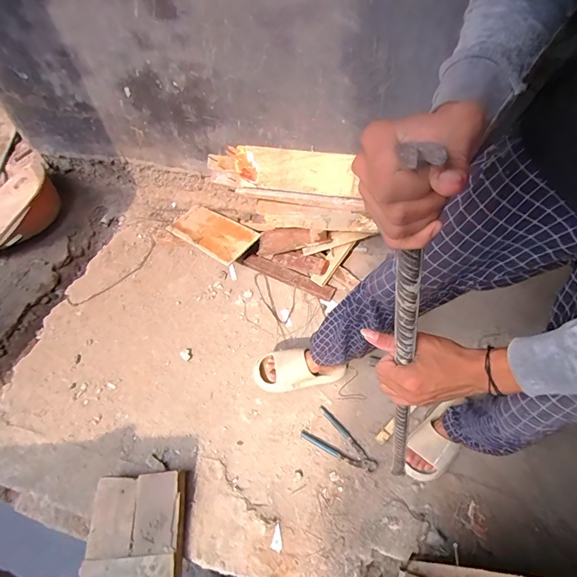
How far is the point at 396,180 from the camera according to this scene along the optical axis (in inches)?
9.80

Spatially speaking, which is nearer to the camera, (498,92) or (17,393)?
(498,92)

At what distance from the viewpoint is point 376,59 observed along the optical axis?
1030mm

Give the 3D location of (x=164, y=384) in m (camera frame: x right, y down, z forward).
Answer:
(-0.420, 0.322, 1.244)

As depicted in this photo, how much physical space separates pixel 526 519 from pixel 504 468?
0.126 meters

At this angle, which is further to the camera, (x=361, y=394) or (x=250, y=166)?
(x=250, y=166)

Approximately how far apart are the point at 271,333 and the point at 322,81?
844 millimetres

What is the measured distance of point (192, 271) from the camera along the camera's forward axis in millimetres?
1530

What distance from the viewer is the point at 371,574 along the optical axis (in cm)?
100.5

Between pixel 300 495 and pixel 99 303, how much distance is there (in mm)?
1016

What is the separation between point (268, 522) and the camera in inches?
38.70

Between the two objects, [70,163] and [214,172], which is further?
[70,163]

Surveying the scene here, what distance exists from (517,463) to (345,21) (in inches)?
52.09

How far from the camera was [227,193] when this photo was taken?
169.7 cm

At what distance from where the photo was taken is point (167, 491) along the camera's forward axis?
98.8 centimetres

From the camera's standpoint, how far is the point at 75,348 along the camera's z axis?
1.335 m

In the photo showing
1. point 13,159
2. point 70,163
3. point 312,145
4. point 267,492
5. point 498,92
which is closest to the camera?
point 498,92

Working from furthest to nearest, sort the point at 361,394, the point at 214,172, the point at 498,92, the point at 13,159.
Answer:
the point at 13,159, the point at 214,172, the point at 361,394, the point at 498,92

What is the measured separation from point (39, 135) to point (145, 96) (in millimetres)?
654

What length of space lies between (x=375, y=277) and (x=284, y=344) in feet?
2.237

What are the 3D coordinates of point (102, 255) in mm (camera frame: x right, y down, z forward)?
(-816, -146, 1620)

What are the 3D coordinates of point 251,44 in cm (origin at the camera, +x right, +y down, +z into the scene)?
(-11.2, -73.2, 110.8)

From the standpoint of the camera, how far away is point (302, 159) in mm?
1309
